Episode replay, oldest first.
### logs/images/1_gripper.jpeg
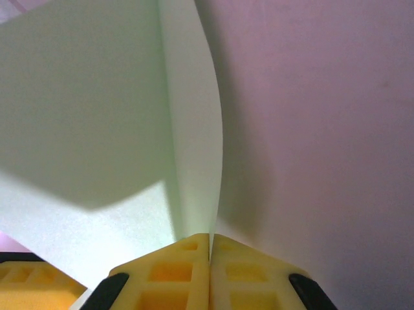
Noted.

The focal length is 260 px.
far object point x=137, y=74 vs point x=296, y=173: point x=137, y=74
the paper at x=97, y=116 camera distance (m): 0.118
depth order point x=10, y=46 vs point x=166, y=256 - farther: point x=10, y=46
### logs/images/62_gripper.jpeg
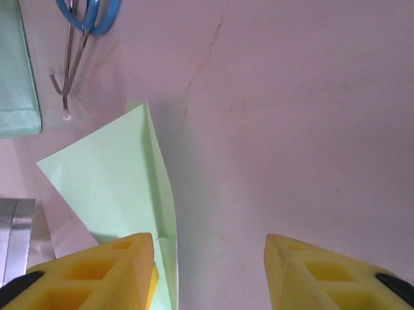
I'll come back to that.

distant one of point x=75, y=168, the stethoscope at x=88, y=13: stethoscope at x=88, y=13
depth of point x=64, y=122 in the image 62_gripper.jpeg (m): 0.375
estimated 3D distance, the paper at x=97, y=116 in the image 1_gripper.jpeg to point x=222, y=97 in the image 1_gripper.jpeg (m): 0.074
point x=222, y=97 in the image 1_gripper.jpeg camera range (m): 0.069
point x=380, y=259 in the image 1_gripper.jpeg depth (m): 0.055
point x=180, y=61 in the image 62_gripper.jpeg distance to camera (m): 0.180
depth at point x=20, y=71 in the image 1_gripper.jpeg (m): 0.131
